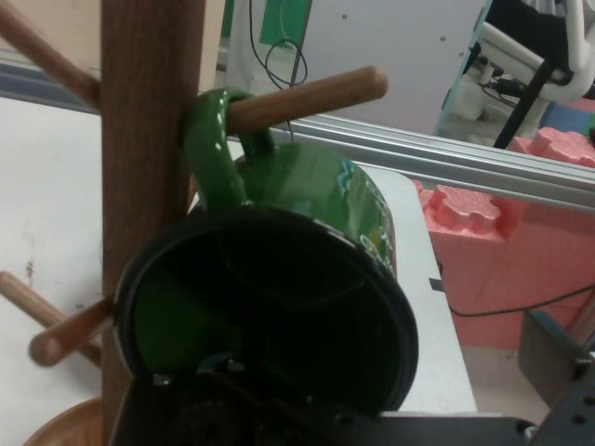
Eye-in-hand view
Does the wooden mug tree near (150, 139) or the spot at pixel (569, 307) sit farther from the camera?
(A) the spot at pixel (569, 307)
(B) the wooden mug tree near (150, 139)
A
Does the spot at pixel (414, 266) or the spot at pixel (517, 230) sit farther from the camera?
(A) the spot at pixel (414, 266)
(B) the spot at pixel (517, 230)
B
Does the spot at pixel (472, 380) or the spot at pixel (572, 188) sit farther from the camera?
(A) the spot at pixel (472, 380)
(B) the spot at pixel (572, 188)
A
